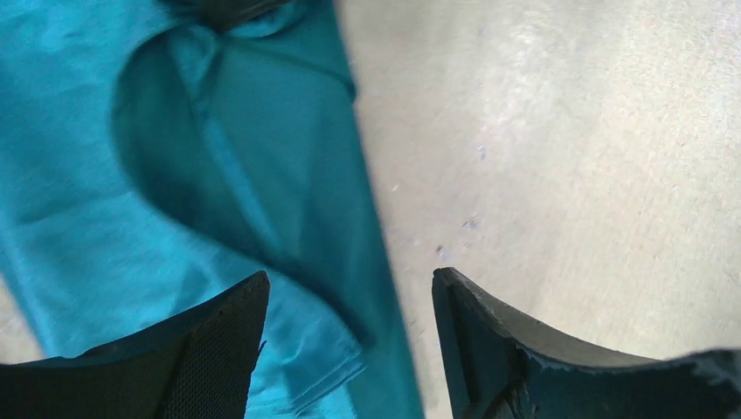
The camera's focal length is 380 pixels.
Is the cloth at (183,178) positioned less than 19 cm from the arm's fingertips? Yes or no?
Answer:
Yes
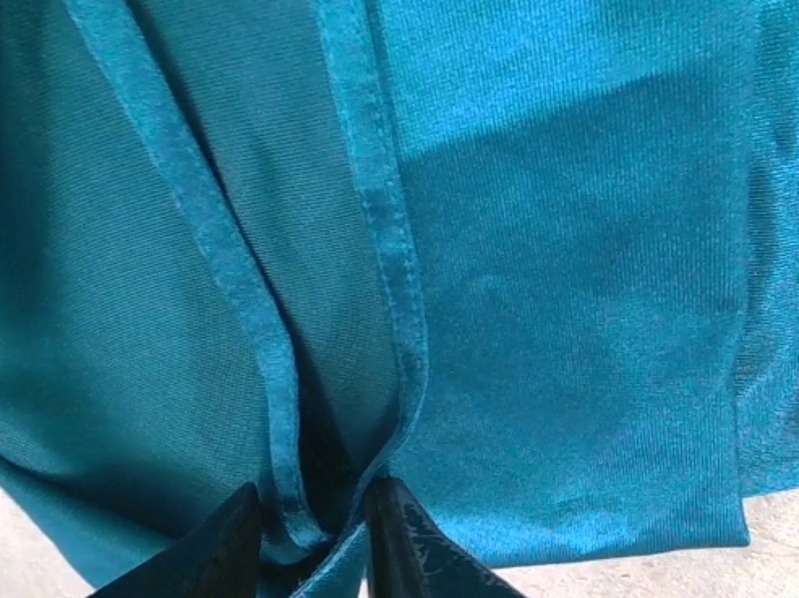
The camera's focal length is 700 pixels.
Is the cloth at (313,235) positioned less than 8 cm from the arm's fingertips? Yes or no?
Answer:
Yes
